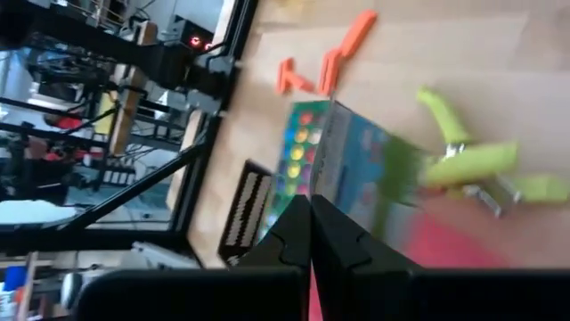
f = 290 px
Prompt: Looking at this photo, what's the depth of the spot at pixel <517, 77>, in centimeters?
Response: 23.0 cm

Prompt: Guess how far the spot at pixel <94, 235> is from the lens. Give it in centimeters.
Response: 55.5 cm

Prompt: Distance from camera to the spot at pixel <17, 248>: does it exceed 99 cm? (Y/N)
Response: N

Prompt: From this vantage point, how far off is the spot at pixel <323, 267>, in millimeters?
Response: 81 mm

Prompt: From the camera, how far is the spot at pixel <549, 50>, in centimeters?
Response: 21.7 cm

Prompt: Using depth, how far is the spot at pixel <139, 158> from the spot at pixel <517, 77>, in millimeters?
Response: 2055 mm

